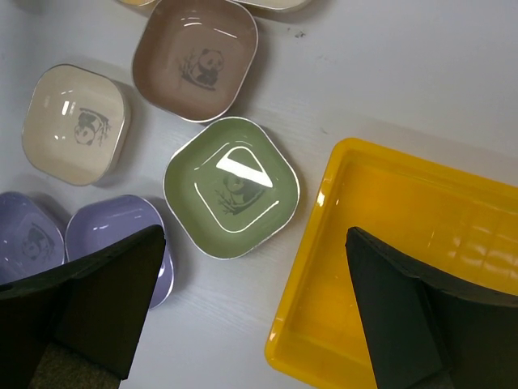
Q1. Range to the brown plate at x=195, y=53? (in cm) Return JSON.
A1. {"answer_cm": 40.1}

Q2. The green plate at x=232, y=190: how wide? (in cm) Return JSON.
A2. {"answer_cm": 14.1}

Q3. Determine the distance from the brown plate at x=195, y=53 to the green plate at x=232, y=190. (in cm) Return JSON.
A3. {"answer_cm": 18.2}

